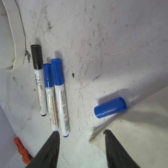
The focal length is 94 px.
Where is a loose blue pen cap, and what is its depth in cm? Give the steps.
Position in the image: (110, 107)
Endpoints: (94, 112), (125, 102)
Apparent span = sqrt((125 - 94)^2 + (112 - 102)^2) = 33 px
Physical span ≈ 3.7 cm
Distance = focal length * physical span / apparent span = 94 * 3.7 / 33 = 10.5 cm
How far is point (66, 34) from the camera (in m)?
0.112
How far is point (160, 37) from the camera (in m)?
0.067
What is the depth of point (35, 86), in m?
0.204
